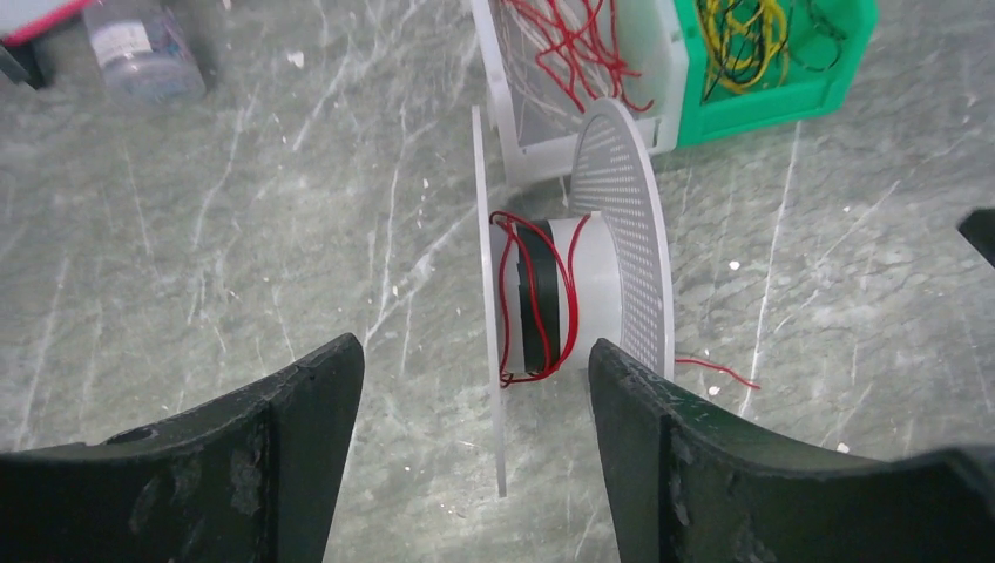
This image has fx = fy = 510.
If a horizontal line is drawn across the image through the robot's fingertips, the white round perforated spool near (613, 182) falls above it.
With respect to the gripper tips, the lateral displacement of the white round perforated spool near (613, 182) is 5.7 cm right.
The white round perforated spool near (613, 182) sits 22.4 cm from the camera.
